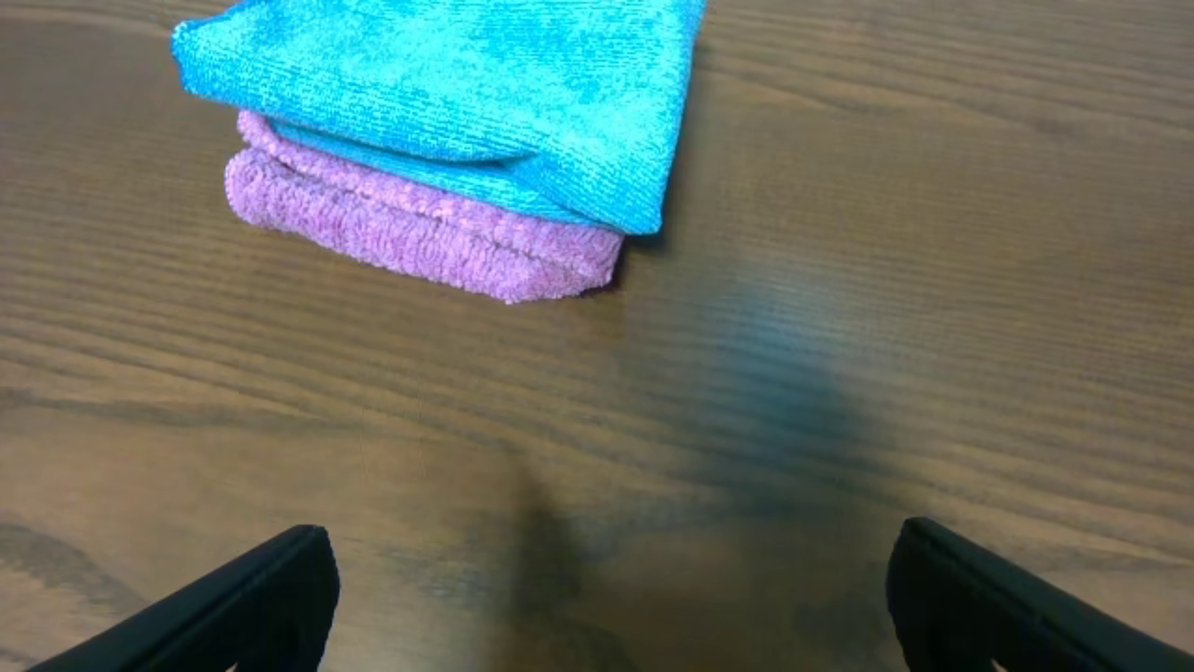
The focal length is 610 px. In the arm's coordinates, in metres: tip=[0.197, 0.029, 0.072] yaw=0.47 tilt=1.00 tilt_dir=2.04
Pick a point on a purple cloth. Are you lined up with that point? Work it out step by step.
Purple cloth: pixel (407, 226)
Spot straight below the gripper: (595, 616)
Offset right in the picture ≈ -0.069 m
Offset up in the picture ≈ 0.123 m
Picture right, in the arm's axes = (cos(yaw), sin(yaw)) = (cos(0.47), sin(0.47)) = (0.892, 0.453)
Picture up, in the arm's axes = (-sin(yaw), cos(yaw)) = (-0.453, 0.892)
Move = offset right · picture right + offset up · picture up = -0.069 · (0.892, 0.453) + 0.123 · (-0.453, 0.892) = (-0.117, 0.078) m
New position = tip + move = (0.197, 0.029) + (-0.117, 0.078) = (0.080, 0.107) m
Length of the move = √((-0.117)² + 0.078²) = 0.141 m
Lined up (within 0.02 m)? 0.141 ≥ 0.02, so no
